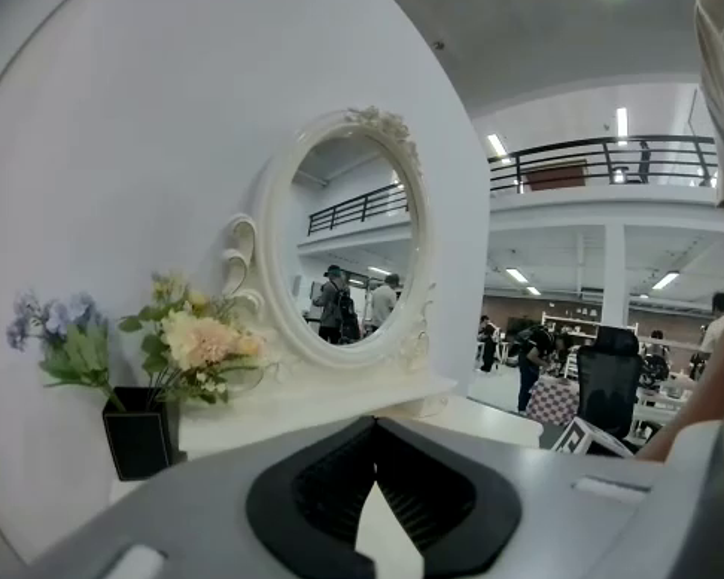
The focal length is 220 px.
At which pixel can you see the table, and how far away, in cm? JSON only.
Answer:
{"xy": [289, 405], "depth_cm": 40.4}

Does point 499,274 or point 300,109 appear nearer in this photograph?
point 300,109

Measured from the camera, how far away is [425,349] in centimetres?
77.2

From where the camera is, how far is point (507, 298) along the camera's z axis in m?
5.613

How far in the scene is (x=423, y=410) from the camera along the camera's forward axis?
0.620 m

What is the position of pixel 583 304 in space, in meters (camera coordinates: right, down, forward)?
(6.154, 0.288, 4.657)

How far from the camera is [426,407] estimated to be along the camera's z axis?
627mm

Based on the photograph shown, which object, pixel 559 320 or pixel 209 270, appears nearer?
pixel 209 270

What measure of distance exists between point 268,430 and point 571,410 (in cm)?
372.4

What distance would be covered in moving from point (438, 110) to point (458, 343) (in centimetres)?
108.5

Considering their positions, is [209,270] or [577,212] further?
[577,212]

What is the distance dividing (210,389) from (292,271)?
0.966 ft

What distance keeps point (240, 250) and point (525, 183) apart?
3904 mm

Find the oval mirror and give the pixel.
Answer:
[346,237]

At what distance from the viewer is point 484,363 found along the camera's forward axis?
5.089 m

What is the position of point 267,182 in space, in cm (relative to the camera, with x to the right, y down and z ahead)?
(-18.3, -20.9, 40.5)

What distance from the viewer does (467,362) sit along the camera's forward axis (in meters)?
1.123

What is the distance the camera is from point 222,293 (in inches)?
14.89

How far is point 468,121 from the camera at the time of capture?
1.059m
